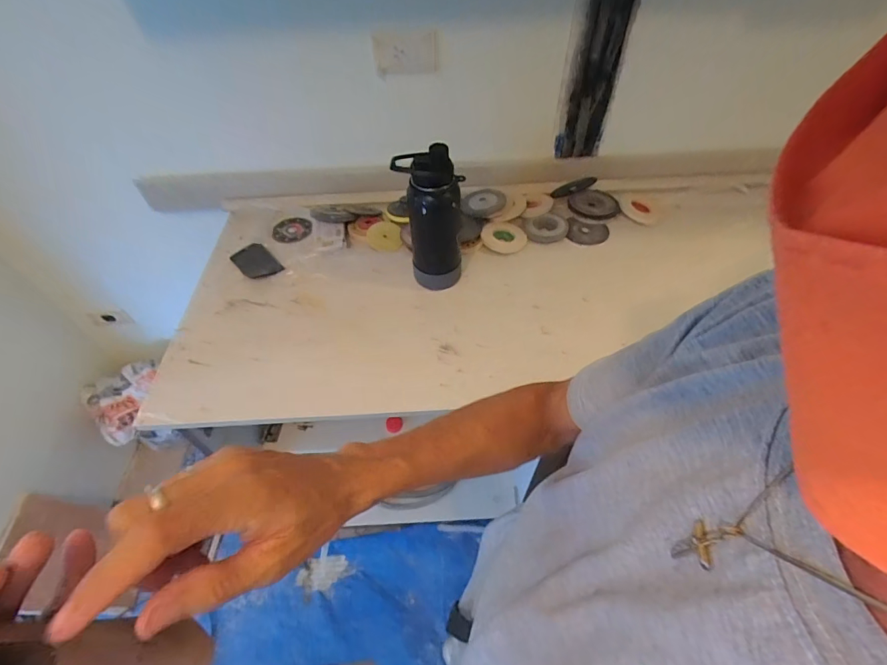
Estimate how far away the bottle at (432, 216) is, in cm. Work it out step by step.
Endpoints: (422, 151), (451, 286)
Real span ~ 24.7 cm
Span in pixels = sqrt((451 - 422)**2 + (286 - 151)**2) = 138 px
Focal length ~ 410 px
Distance from the camera = focal length * real span / span in pixels = 410 * 24.7 / 138 = 73.4 cm
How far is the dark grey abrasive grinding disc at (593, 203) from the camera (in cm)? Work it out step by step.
Endpoints: (567, 203), (620, 207)
Real span ~ 12.4 cm
Span in pixels = sqrt((620 - 567)**2 + (207 - 203)**2) = 53 px
Distance from the camera = focal length * real span / span in pixels = 410 * 12.4 / 53 = 95.9 cm
